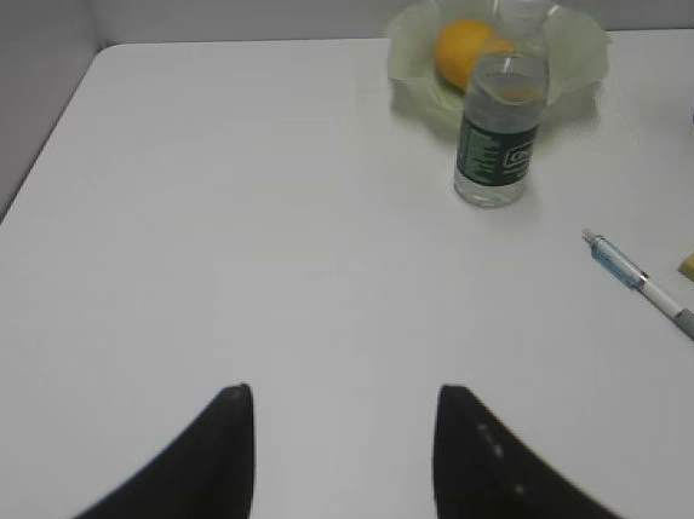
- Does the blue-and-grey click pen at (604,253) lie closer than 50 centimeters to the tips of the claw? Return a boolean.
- true
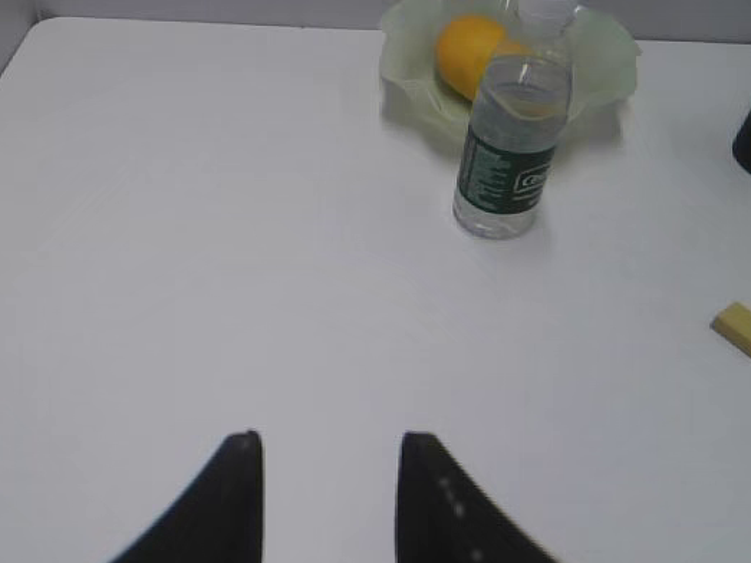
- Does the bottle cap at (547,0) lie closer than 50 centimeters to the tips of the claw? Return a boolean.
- true
